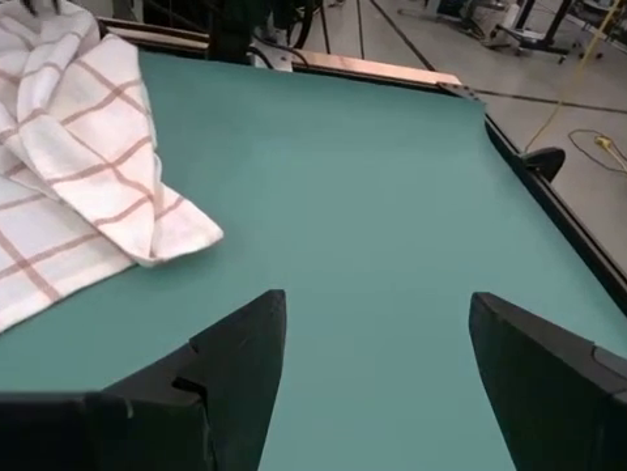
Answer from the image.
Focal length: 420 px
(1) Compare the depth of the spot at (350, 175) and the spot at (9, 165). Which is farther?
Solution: the spot at (350, 175)
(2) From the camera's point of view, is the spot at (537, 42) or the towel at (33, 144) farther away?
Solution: the spot at (537, 42)
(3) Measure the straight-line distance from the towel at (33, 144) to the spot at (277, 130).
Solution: 22.7 centimetres
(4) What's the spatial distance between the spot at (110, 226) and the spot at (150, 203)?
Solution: 3.3 centimetres
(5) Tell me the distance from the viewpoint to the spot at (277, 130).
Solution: 47.4 centimetres
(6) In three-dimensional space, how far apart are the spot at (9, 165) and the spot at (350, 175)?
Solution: 29.2 centimetres
